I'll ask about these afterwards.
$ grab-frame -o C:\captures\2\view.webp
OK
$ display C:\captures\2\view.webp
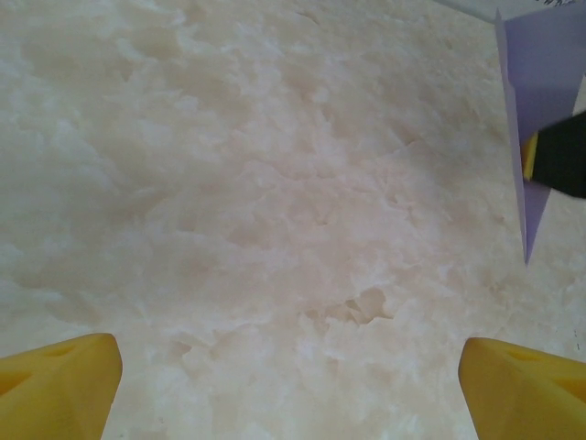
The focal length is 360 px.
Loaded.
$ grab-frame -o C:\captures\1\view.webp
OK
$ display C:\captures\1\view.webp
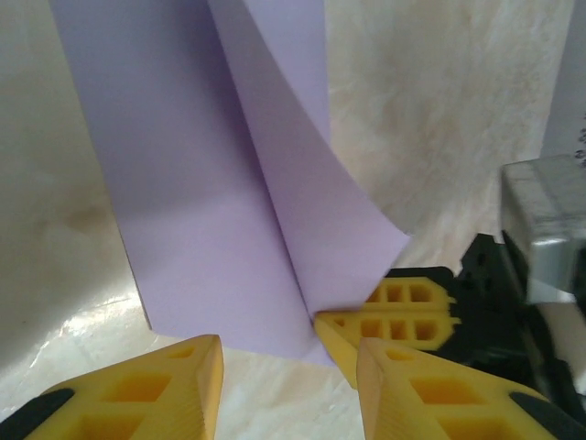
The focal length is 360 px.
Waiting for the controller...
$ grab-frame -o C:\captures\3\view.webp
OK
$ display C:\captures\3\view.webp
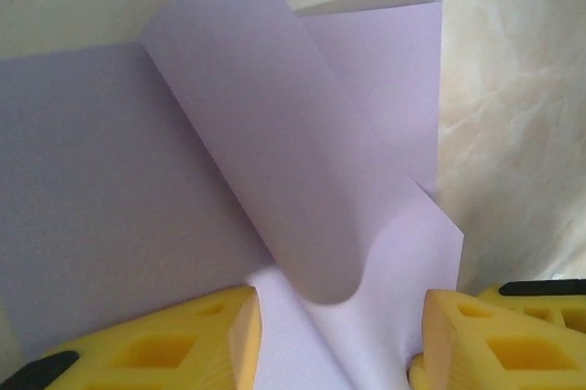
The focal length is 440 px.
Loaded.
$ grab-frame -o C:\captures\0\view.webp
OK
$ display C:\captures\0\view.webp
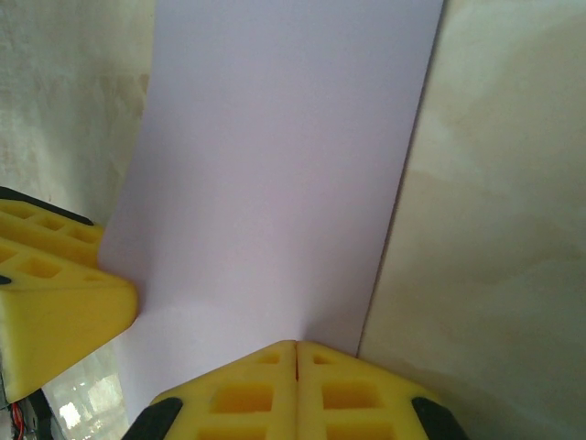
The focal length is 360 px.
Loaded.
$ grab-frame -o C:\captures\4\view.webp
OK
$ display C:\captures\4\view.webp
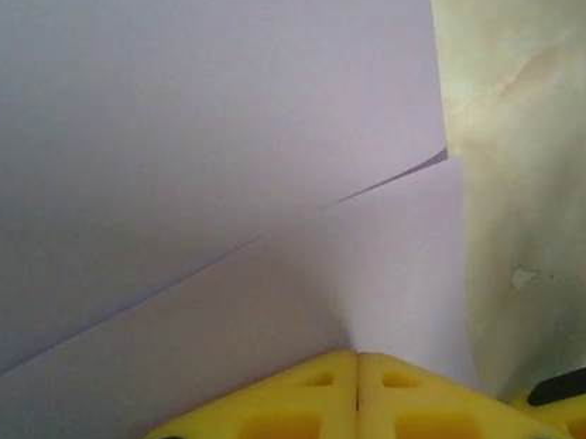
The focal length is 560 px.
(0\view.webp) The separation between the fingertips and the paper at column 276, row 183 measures 4.6 centimeters.
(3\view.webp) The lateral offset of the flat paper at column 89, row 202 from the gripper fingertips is 4.0 centimeters to the left.
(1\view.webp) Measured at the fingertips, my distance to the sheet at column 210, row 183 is 6.2 centimeters.
